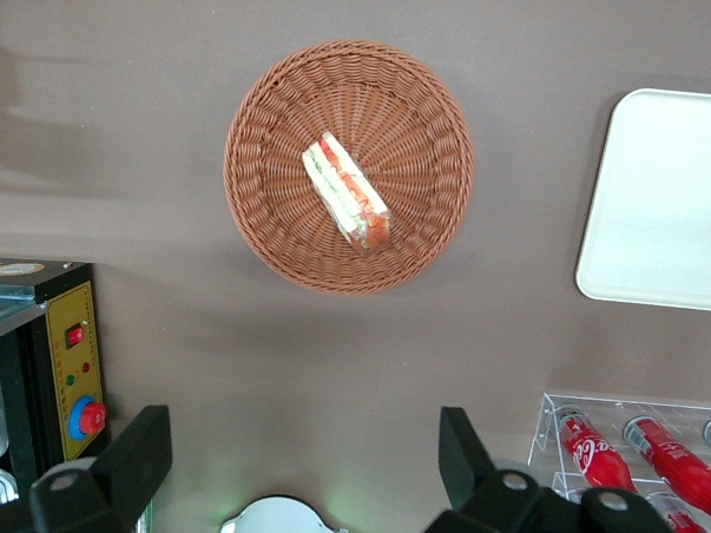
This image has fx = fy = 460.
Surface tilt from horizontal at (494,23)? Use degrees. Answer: 0 deg
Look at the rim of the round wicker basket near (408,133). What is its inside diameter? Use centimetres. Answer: 27.3cm
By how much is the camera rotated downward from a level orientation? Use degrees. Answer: 75 deg
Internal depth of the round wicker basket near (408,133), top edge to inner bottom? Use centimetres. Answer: 4.7cm
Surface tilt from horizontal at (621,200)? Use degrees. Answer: 0 deg
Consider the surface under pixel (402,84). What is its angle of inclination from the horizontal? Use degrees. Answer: 59 deg
